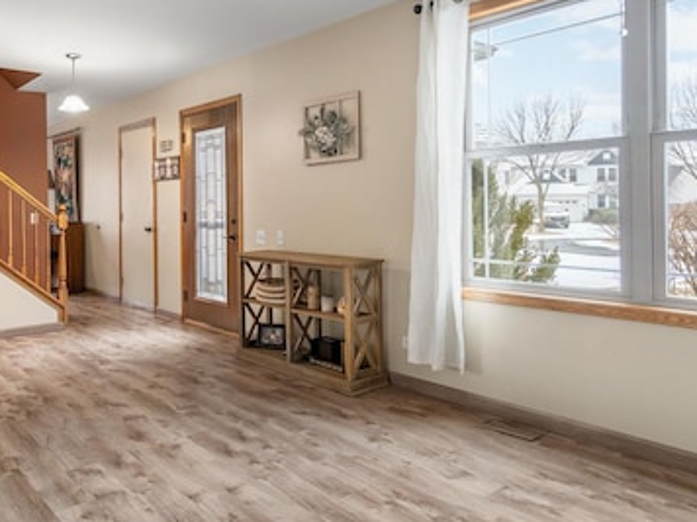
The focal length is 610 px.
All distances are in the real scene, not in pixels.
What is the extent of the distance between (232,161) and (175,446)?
3171mm

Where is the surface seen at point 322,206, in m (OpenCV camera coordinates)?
(-0.23, -0.44, 4.87)

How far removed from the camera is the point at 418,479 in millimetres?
2961

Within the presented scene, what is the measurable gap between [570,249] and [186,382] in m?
2.58

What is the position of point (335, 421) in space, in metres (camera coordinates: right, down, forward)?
(-0.10, 0.92, 3.68)

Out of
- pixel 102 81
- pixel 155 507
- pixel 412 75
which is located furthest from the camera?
pixel 102 81

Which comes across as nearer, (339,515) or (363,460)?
(339,515)

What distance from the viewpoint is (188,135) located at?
20.0 feet

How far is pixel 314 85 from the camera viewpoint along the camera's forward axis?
4.81 metres

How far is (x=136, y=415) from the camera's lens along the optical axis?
3564 millimetres

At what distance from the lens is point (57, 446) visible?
305 cm

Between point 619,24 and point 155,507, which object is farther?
point 619,24

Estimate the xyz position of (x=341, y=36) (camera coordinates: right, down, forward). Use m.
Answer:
(-0.06, -1.70, 4.58)

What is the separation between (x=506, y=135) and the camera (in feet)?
12.7

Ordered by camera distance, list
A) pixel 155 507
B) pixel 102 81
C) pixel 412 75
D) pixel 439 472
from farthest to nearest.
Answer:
pixel 102 81, pixel 412 75, pixel 439 472, pixel 155 507

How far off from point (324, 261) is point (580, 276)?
1614 millimetres

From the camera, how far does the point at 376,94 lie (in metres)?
4.37

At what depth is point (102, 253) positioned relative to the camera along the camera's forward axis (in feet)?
25.5

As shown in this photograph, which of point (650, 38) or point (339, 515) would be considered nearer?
point (339, 515)

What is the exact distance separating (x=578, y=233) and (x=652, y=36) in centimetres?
104

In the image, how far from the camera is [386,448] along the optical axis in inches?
130

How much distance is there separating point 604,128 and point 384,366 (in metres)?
2.07

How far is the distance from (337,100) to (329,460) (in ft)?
8.72
